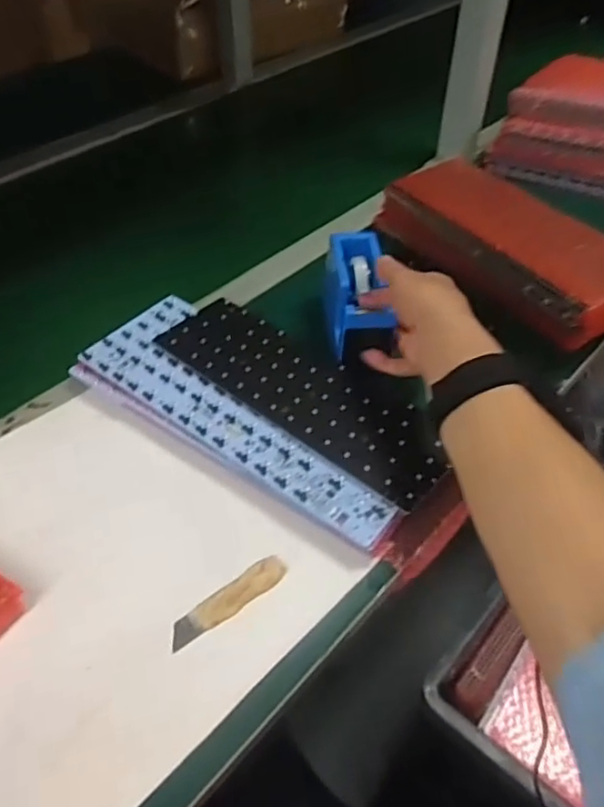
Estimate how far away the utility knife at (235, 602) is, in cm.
42.1
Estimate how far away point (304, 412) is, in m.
0.523
